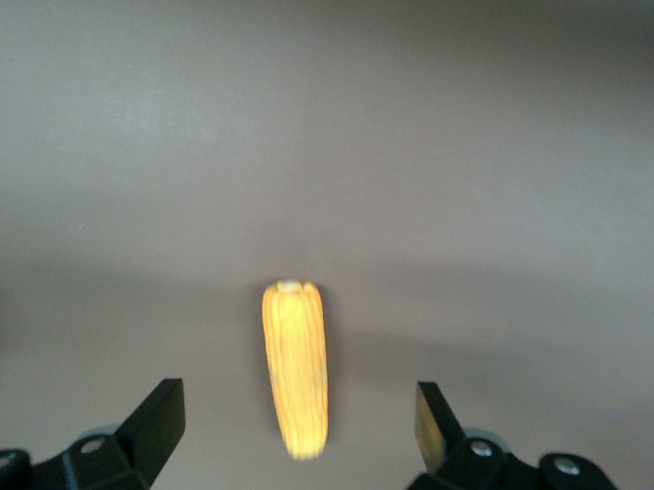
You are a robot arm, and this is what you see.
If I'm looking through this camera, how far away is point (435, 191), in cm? 34.4cm.
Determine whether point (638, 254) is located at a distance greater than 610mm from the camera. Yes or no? no
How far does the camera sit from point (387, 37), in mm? I'd say 327mm.
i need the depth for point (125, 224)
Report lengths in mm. 351mm from the camera.
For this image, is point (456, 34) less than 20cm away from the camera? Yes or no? no
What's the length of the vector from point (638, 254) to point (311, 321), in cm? Looks like 29.7cm.
